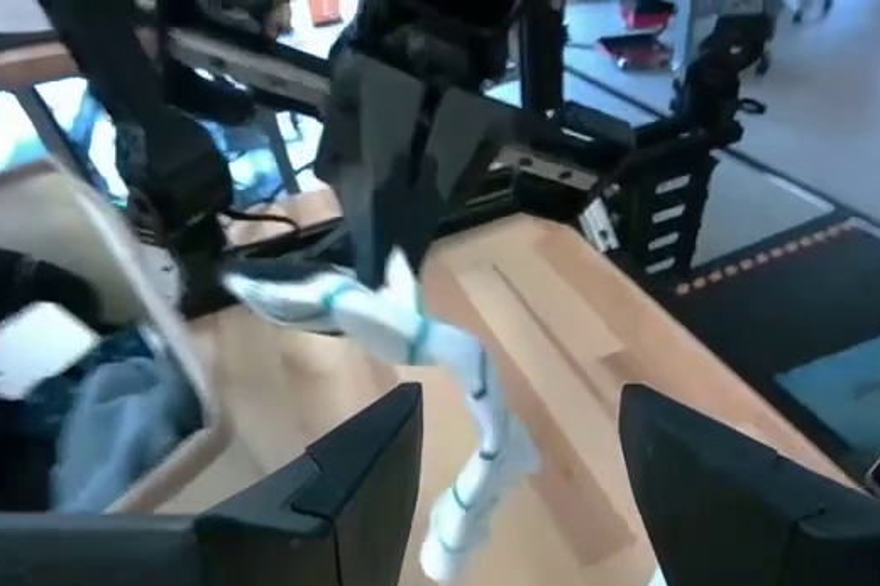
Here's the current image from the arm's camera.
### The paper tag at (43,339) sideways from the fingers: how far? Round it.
Left by 23 centimetres.

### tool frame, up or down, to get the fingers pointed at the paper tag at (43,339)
Down.

